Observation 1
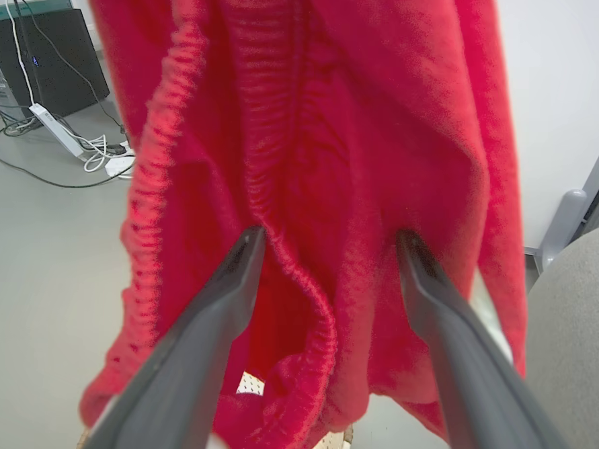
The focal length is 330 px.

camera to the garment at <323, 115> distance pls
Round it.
Approximately 10 cm.
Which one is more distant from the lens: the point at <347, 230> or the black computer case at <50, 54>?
The black computer case at <50, 54>, I'd say.
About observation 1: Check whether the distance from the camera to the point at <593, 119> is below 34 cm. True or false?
False.
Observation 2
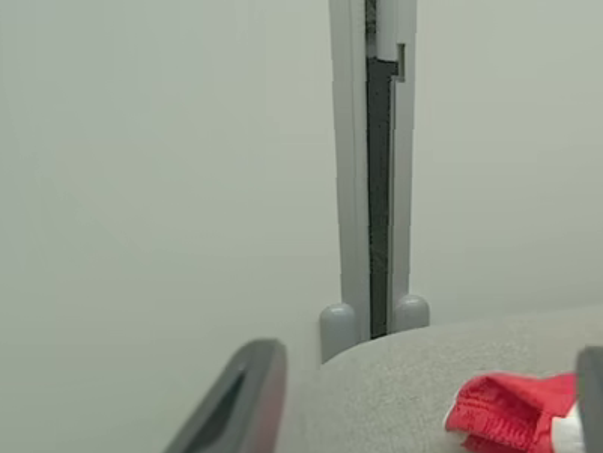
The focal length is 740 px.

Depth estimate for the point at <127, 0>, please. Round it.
Its depth is about 64 cm.
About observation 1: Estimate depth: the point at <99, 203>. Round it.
Maybe 106 cm.
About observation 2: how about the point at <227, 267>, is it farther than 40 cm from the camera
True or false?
True.
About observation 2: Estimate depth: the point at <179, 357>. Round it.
I'd say 76 cm.
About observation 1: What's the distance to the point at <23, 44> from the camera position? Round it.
Roughly 146 cm.
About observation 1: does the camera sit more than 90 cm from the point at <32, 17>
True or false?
True.
